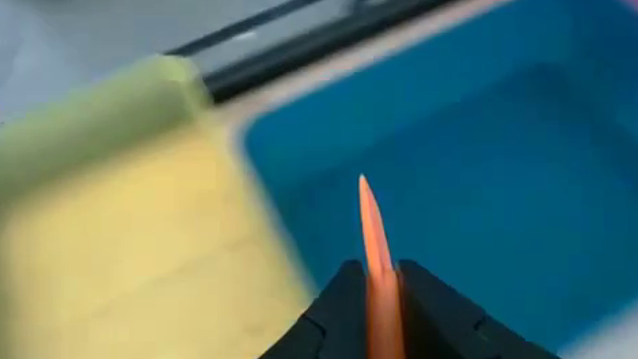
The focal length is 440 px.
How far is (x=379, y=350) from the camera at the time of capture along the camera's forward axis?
0.086 m

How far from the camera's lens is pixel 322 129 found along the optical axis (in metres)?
0.277

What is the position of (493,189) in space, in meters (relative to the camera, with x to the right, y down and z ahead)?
(0.114, 0.007, 0.282)

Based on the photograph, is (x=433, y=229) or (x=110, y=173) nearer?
(x=433, y=229)

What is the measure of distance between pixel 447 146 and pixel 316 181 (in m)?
0.093

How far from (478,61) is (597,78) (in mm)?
92

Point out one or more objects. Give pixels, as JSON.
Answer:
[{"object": "small orange spatula", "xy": [369, 244]}]

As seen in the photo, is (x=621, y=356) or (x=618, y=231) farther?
(x=618, y=231)

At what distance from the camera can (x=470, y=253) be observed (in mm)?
262

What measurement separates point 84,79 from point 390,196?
1701mm

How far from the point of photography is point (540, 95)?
31.5 cm

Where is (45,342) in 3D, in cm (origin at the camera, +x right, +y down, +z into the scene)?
(-16.9, 10.1, 27.2)

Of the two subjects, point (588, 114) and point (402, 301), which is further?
point (588, 114)

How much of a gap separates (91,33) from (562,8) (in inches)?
75.25

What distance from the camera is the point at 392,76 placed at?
0.881ft

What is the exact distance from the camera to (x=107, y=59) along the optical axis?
5.616 feet

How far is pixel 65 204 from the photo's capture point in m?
0.325

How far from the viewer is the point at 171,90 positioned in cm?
30.7
